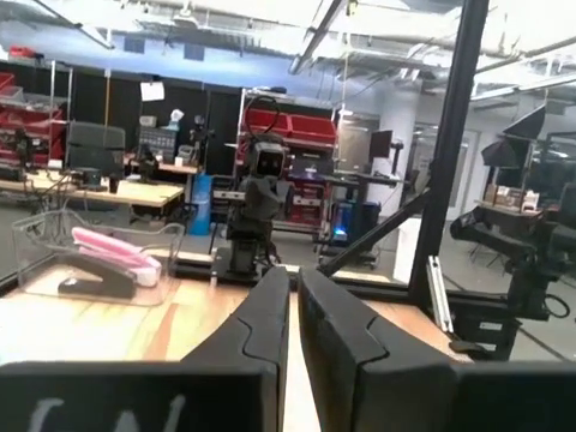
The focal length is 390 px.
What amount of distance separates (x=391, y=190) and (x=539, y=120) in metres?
2.574

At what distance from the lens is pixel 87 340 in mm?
482

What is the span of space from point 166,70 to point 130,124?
94.1cm

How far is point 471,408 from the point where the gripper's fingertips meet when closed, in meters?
0.075

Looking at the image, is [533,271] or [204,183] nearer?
[533,271]

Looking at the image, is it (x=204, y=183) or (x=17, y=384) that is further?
(x=204, y=183)

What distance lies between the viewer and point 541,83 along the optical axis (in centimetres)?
533.1

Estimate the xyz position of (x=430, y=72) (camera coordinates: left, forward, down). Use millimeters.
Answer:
(-1849, 5224, -1878)

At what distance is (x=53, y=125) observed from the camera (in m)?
4.525

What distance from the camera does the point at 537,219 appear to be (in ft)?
2.735

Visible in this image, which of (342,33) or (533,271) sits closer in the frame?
(533,271)

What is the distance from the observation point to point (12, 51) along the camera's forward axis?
4697mm

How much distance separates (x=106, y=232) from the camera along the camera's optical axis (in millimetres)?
714

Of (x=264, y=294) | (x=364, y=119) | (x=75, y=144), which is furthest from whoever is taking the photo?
(x=364, y=119)

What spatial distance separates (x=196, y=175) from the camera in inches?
181.36

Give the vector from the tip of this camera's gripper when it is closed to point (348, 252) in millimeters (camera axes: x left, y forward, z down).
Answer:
(-116, 668, 52)

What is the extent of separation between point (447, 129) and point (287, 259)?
131.94 inches

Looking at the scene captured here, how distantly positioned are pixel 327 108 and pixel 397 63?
118.1cm

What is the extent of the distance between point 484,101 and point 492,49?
0.722 metres

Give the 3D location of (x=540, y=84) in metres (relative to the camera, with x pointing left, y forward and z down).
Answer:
(-3.310, 5.335, -1.729)

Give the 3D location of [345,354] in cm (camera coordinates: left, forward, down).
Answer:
(-1.0, 6.7, 2.4)

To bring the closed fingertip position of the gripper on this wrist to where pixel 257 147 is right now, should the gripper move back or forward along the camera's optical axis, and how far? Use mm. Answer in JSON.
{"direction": "forward", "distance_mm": 525}

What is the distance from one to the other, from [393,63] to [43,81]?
4493 mm

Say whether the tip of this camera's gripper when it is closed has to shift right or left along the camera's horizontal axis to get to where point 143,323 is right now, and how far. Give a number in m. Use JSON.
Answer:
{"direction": "left", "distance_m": 0.213}

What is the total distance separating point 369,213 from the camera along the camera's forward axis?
14.374 feet

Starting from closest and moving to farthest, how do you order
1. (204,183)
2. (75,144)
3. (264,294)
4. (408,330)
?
(264,294)
(408,330)
(75,144)
(204,183)

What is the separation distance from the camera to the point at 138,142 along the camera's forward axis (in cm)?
483.2
